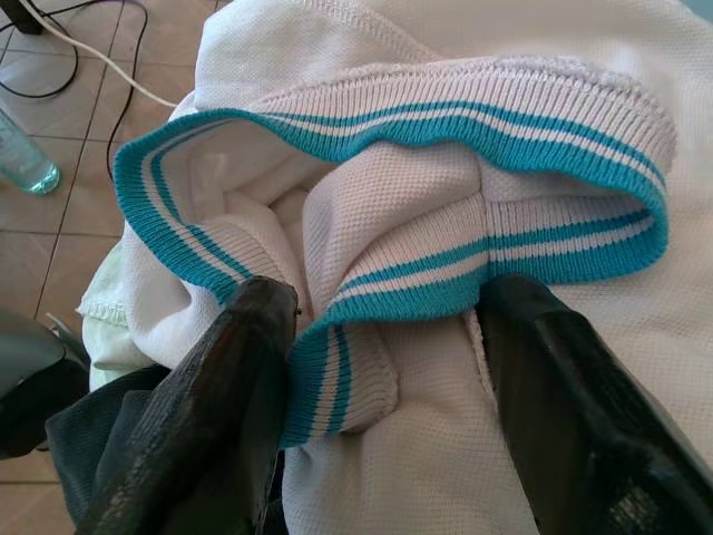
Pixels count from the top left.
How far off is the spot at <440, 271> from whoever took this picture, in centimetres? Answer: 9.0
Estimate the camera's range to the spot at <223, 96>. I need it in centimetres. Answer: 11.9
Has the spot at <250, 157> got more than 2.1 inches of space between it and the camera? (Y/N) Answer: Y
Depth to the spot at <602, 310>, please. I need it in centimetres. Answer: 9.5
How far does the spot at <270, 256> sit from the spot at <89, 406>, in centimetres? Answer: 7.1
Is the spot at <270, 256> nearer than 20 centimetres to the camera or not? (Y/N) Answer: Y
